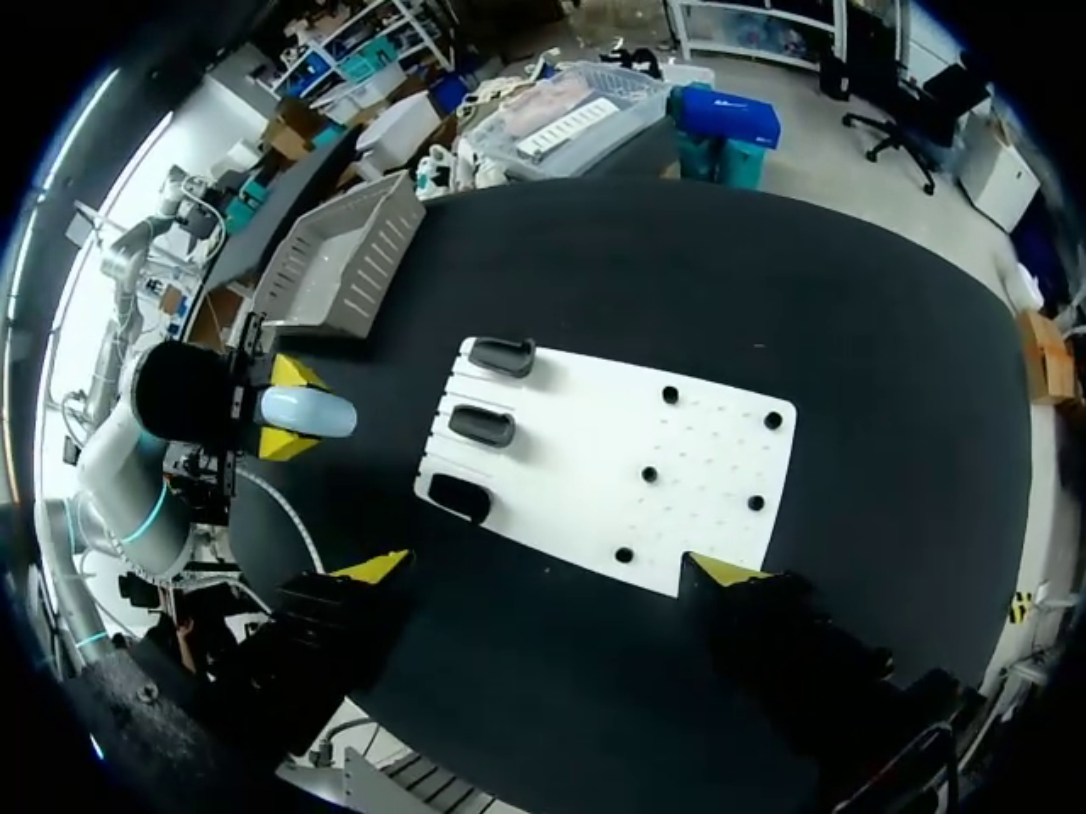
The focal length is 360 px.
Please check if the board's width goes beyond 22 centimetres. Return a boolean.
False

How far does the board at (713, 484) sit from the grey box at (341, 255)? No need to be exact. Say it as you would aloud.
Sixty-five centimetres.

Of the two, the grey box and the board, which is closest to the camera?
The board.

